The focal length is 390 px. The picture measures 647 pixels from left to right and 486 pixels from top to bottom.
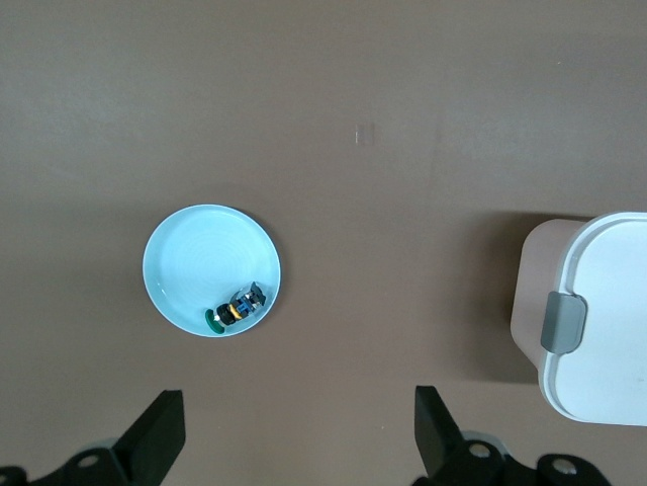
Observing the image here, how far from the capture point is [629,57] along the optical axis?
1.619ft

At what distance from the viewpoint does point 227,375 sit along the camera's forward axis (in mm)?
576

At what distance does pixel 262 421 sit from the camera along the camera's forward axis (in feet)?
1.94

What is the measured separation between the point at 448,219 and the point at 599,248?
0.611ft

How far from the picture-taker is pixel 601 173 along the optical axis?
521 millimetres

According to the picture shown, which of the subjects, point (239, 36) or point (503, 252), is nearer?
point (239, 36)

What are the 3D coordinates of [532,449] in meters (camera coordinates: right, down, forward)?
(0.319, 0.313, 0.603)

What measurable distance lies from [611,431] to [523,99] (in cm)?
51.5

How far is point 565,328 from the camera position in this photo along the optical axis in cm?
39.7

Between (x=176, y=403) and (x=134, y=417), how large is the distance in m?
0.54

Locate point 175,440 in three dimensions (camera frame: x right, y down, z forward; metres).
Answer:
(-0.055, 0.070, 0.141)

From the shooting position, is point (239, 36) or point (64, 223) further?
point (64, 223)

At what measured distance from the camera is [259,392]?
582 millimetres

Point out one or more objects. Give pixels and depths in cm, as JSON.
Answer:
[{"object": "blue plate", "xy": [191, 254], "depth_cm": 53.9}]

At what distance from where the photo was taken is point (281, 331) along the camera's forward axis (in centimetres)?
56.3

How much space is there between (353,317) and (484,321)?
0.19m

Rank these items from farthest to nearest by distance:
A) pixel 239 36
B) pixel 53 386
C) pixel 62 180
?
pixel 53 386, pixel 62 180, pixel 239 36

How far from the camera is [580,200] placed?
528mm
